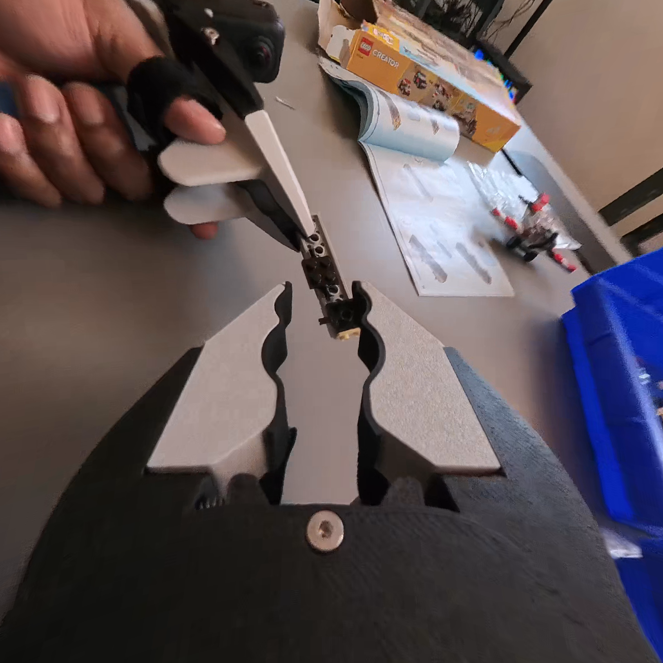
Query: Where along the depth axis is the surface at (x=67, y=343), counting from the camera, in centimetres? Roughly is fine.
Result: 15 centimetres
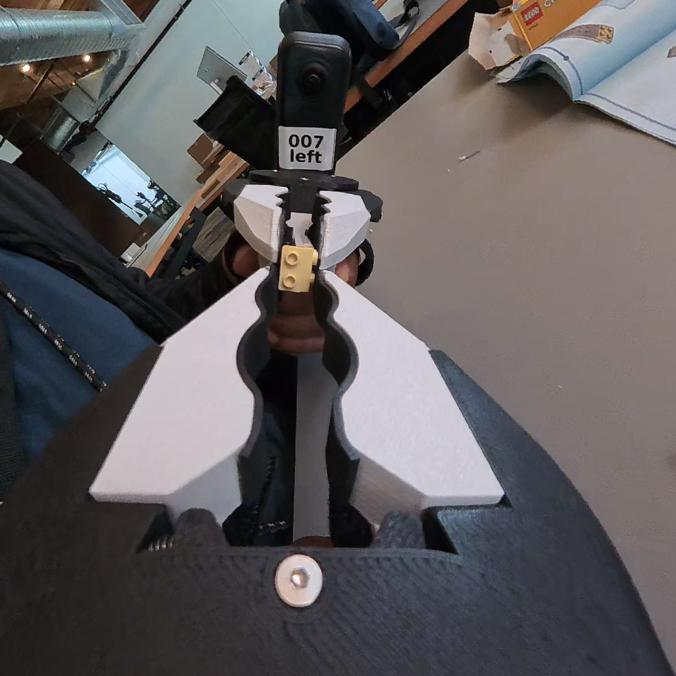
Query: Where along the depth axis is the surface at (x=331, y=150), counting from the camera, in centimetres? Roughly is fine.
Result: 27 centimetres
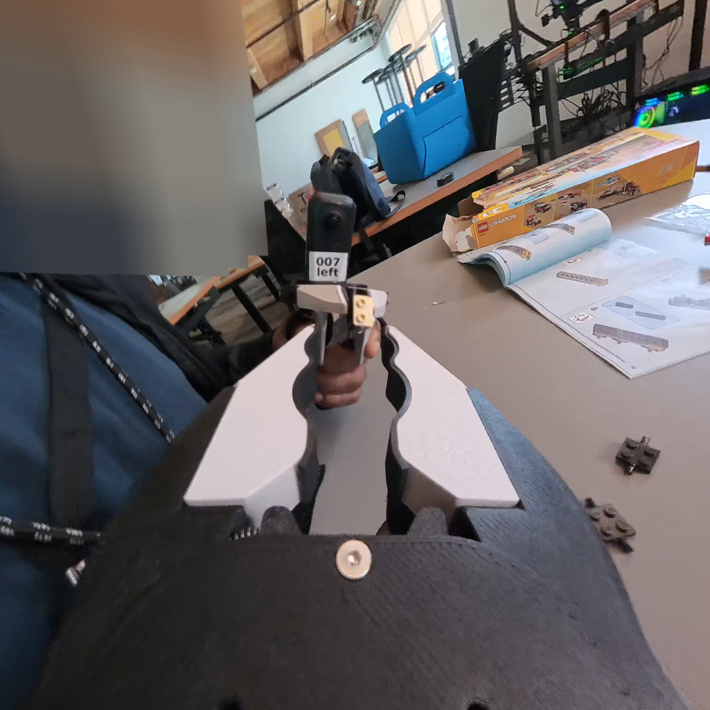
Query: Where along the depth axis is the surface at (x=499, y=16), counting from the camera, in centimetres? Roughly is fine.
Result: 332 centimetres
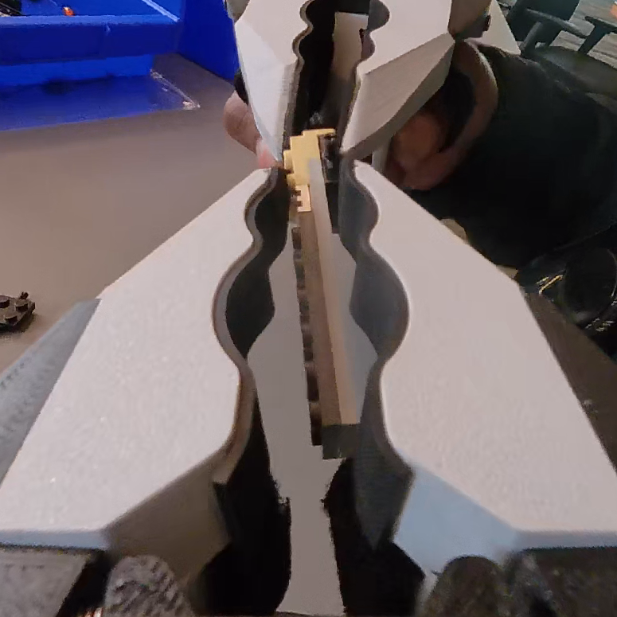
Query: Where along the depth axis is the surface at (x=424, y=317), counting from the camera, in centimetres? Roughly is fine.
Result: 9 centimetres
